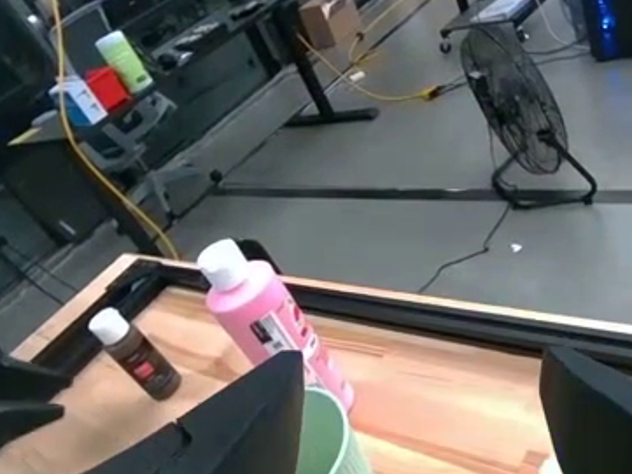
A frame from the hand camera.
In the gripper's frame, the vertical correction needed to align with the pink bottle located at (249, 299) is 9.0 cm down.
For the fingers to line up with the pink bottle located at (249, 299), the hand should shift 9.4 cm to the left.
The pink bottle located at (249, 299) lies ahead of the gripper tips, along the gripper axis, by 23.8 cm.
